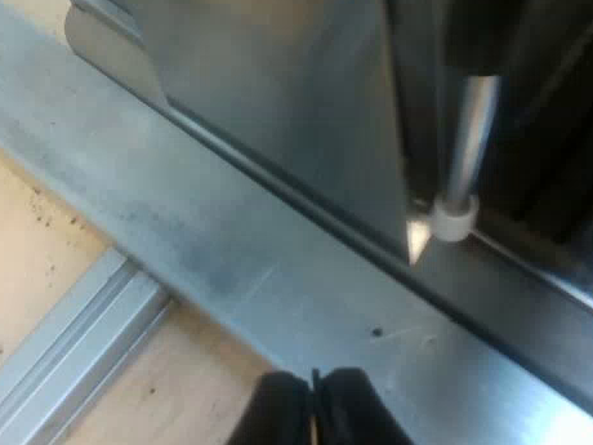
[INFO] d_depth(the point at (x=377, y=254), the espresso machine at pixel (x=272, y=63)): 5 centimeters
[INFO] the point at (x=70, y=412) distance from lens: 31 centimeters
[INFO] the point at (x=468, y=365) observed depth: 26 centimeters
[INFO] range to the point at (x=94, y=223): 29 centimeters
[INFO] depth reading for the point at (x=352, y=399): 10 centimeters
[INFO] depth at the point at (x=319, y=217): 29 centimeters
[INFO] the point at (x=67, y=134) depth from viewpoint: 31 centimeters
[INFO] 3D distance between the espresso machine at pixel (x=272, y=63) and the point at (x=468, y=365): 12 centimeters
